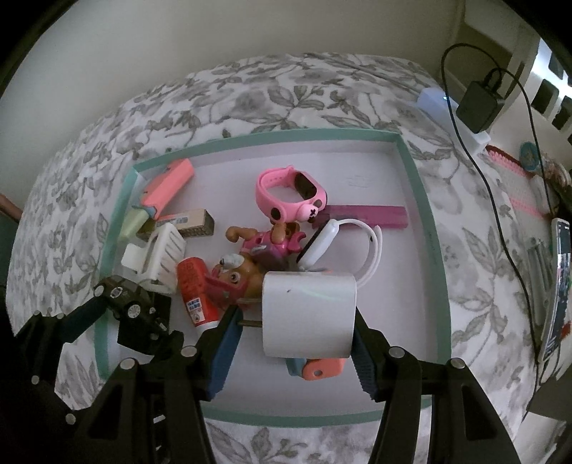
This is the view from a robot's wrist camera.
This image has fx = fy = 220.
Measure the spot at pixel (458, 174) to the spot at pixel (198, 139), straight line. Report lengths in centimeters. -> Straight line: 31.0 centimeters.
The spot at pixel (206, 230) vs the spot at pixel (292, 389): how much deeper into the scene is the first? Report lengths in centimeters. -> About 3.4 centimeters.
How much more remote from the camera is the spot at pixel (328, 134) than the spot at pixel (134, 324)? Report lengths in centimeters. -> 7.0 centimeters.
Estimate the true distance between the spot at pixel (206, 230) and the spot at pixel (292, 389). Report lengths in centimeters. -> Around 14.2 centimeters.
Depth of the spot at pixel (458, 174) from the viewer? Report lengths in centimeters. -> It's 18.6 centimeters away.
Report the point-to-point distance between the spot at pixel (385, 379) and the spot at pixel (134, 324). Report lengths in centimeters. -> I get 14.3 centimeters.
